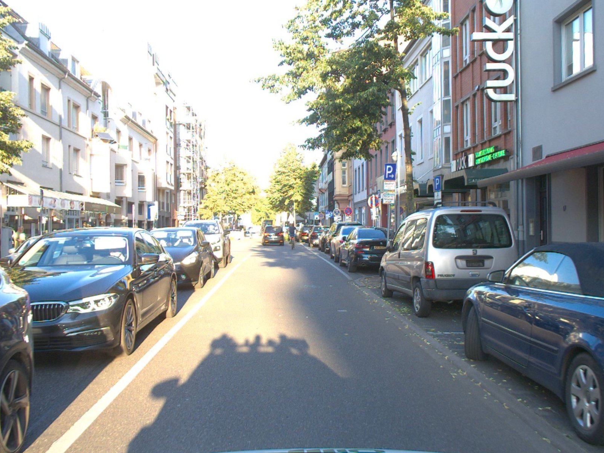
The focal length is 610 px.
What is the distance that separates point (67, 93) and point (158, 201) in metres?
29.4

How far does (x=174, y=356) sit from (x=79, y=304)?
1258 millimetres

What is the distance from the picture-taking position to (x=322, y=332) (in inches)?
347

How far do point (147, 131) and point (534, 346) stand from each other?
59.1 meters

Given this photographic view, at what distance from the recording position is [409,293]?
11244mm

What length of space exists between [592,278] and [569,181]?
10.6 metres

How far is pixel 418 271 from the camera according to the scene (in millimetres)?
10311

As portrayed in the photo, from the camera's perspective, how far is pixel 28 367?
4211 mm

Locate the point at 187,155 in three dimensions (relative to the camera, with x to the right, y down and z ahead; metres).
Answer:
(-14.50, -8.53, 77.16)

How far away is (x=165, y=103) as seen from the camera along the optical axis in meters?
65.4

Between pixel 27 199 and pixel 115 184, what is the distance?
1957 cm

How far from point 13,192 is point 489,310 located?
28943mm

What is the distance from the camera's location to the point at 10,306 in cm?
399

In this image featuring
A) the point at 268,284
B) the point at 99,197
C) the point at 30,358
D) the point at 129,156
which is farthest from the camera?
the point at 129,156

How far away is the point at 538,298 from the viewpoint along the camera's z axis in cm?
539

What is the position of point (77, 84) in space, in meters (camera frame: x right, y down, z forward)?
(-14.18, -8.57, 38.61)

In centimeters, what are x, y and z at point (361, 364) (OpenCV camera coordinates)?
(67, 148, 688)

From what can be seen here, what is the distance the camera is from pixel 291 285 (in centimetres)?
1556

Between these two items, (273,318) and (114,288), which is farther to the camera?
(273,318)

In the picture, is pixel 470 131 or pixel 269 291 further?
pixel 470 131

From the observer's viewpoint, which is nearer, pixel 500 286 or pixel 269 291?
pixel 500 286

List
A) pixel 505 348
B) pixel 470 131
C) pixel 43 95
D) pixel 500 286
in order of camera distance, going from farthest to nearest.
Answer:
pixel 43 95 > pixel 470 131 > pixel 500 286 > pixel 505 348

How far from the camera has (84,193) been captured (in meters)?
40.7
